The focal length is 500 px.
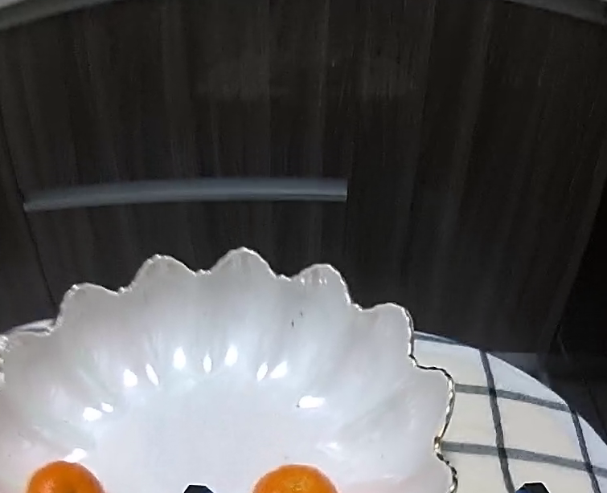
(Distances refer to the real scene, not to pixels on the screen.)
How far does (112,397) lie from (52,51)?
24.28 inches

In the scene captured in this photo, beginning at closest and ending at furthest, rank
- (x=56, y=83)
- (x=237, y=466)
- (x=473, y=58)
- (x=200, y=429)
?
(x=237, y=466) → (x=200, y=429) → (x=473, y=58) → (x=56, y=83)

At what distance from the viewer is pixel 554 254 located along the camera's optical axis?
2.584ft

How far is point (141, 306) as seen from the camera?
0.342m

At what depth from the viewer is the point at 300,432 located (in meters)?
0.293

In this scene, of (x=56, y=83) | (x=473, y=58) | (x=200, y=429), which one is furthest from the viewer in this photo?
(x=56, y=83)

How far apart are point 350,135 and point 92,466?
22.89 inches

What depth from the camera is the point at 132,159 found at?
2.523 feet

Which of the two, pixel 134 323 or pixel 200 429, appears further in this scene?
pixel 134 323

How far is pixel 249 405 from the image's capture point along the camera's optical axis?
0.315 metres

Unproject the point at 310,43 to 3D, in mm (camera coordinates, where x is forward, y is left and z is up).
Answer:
(661, -3, 289)

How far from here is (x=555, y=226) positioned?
76.1 cm

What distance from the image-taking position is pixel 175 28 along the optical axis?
659 millimetres

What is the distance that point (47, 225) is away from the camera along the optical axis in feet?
2.741

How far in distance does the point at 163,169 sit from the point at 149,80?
0.149 meters

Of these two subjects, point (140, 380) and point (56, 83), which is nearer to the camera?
point (140, 380)

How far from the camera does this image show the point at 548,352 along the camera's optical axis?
85.9 centimetres

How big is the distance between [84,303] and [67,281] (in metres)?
0.651

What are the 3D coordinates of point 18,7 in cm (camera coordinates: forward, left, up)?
(63.2, 45.5, 40.7)

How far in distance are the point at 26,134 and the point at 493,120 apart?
74.9 centimetres

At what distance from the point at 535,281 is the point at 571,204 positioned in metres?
0.163

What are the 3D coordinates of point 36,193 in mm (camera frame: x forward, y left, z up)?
(807, 482, 120)

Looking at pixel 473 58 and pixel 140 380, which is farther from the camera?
pixel 473 58
